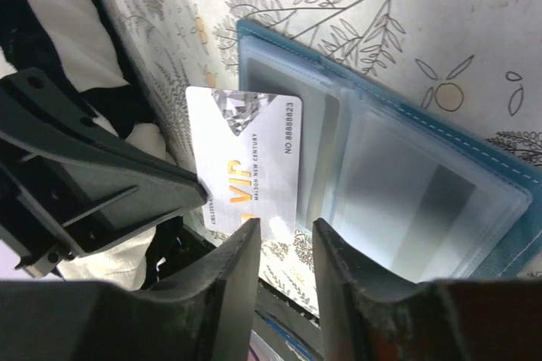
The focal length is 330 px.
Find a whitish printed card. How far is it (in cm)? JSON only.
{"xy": [245, 122], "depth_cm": 15.1}
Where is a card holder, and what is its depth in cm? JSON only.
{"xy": [449, 210], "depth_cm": 10.7}
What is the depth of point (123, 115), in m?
0.336
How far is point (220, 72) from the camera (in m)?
0.213
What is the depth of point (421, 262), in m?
0.127
